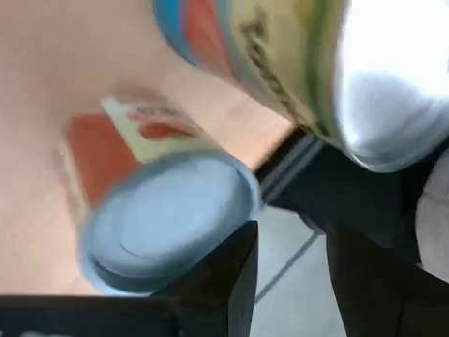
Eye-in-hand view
Is the silver-topped can at pixel [386, 78] left or right of the robot hand? Answer in JSON. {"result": "right"}
wrist cam says up or down from the tool axis for the silver-topped can at pixel [386, 78]? Answer in JSON. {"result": "up"}
